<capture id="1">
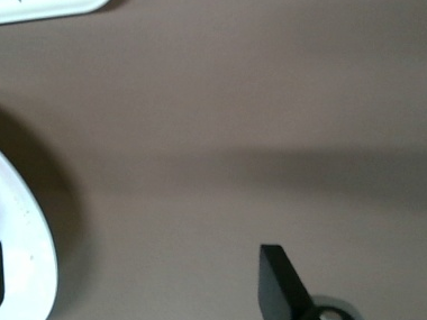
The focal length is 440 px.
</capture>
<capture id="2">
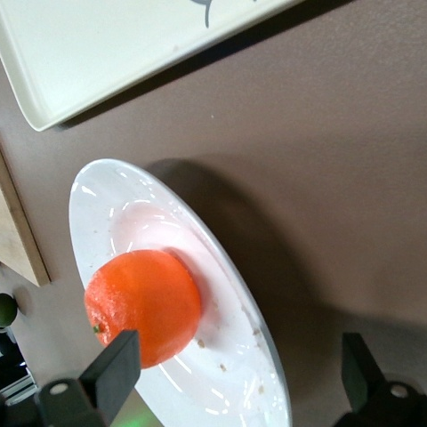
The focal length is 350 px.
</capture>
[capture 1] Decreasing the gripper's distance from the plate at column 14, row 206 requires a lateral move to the left.
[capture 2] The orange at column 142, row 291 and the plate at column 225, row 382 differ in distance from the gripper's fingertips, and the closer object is the orange.
